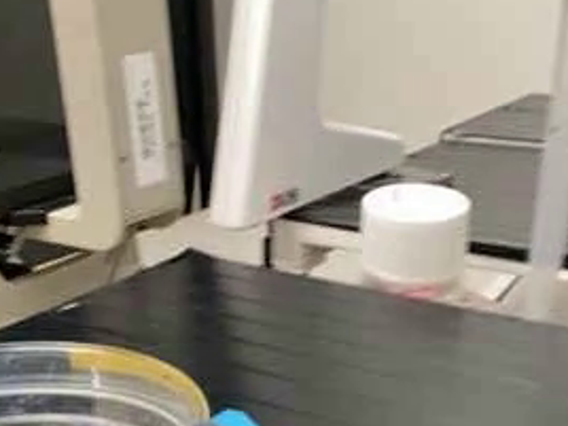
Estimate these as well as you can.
What's the actual width across the white-capped bottle at (412, 240)? 1.6 inches
Depth to the white-capped bottle at (412, 240), please. 14.0 inches
